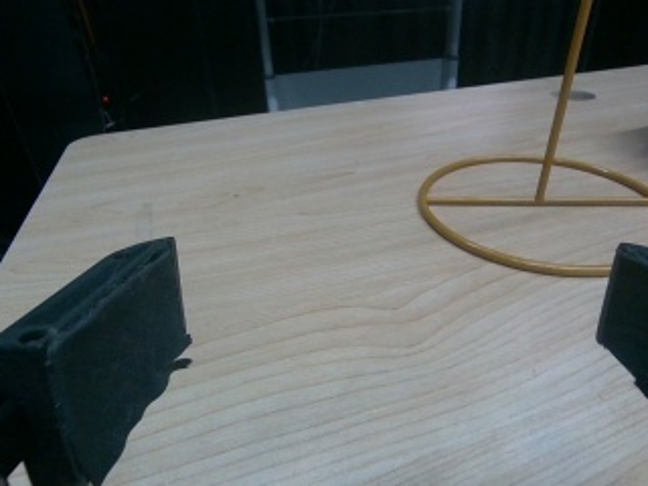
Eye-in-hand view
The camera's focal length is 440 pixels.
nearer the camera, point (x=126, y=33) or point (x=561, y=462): point (x=561, y=462)
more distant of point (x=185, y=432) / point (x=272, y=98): point (x=272, y=98)
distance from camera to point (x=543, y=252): 24.0 cm
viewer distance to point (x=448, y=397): 16.5 cm
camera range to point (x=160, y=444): 15.8 cm
